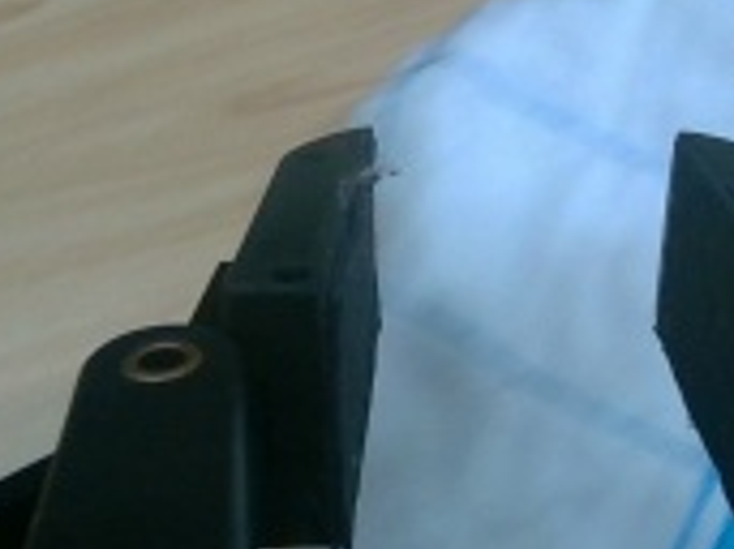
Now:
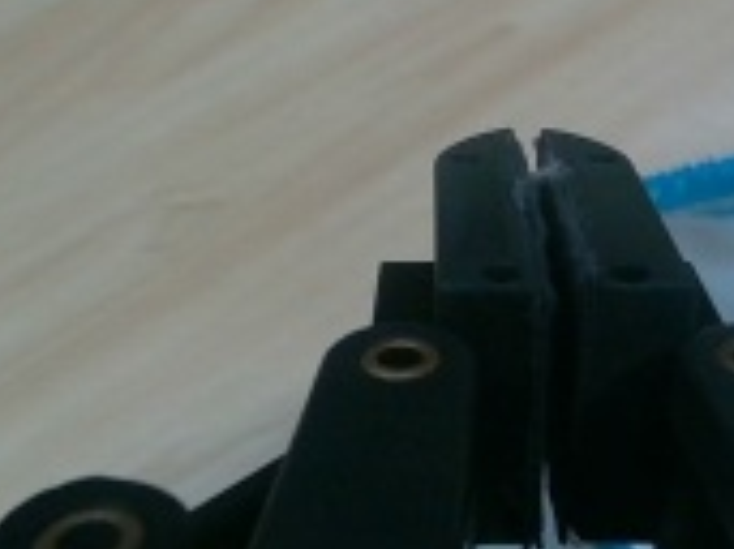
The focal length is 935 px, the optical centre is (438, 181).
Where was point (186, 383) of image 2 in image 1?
[305, 39]
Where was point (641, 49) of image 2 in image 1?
out of view
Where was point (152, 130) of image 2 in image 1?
out of view
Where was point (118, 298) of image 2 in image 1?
out of view
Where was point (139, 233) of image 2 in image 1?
out of view
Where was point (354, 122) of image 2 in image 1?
out of view
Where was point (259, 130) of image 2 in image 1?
out of view
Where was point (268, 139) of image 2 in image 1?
out of view
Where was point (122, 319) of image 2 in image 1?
out of view
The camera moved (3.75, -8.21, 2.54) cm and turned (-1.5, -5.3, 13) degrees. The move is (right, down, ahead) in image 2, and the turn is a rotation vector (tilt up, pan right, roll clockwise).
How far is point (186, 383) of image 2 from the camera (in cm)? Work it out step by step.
Match in image 1: (305, 39)
Lens distortion: small
Corrected for the turn = (305, 39) rotated by (1.5, 5.3, -13) degrees = (360, 39)
Shift in y = 39 - 383 = -344 px
Pixels from centre = 39 - 181 = -142 px
Depth = (focal length * move down - pixels from centre * move ahead) / shift = (935 * (-8.21) - (-142) * 2.54) / (-344) = (-7676.35 - (-360.68)) / (-344) = -7315.67 / (-344) = 21.3 cm
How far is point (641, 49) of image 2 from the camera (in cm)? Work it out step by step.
Match in image 1: out of view, so can't triangulate
Depth by eye: about 24.5 cm
